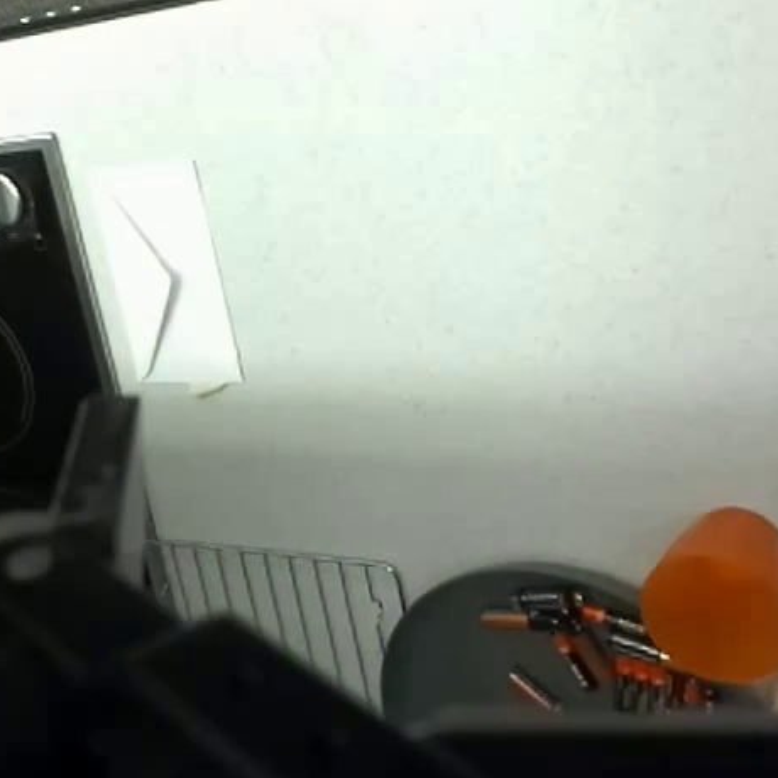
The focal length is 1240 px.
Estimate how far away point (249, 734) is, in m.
0.09
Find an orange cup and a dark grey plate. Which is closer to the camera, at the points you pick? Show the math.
Orange cup: at (719, 594), depth ~ 66.8 cm
Dark grey plate: at (443, 645), depth ~ 85.1 cm
Depths: 66.8 < 85.1
Answer: orange cup
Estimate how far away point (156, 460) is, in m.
0.95
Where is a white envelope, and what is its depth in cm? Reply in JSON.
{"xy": [164, 268], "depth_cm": 88.5}
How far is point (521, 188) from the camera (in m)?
0.73
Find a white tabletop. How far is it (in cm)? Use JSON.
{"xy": [579, 183], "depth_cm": 71.1}
